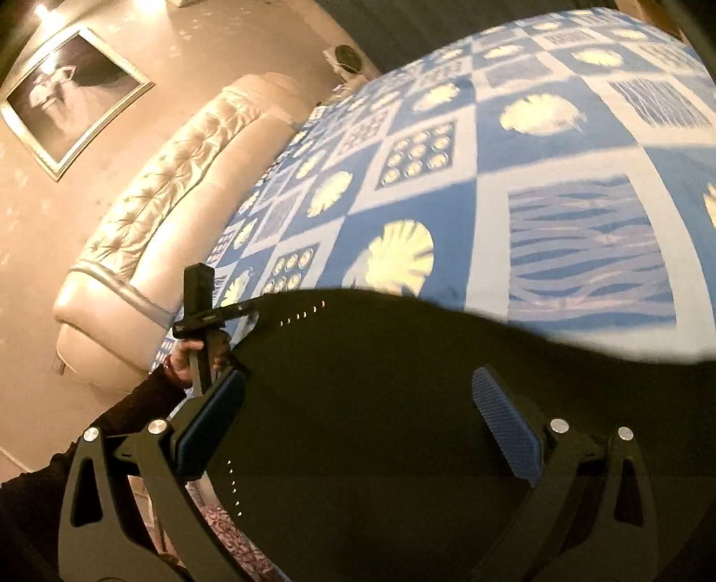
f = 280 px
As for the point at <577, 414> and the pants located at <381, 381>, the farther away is the pants located at <381, 381>.
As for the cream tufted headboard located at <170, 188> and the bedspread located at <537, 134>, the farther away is the cream tufted headboard.
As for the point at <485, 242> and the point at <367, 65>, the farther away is the point at <367, 65>.
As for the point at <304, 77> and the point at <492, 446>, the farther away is the point at <304, 77>.
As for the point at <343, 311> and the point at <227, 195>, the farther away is the point at <227, 195>.
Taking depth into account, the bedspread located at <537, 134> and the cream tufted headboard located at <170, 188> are 54.2 inches apart.
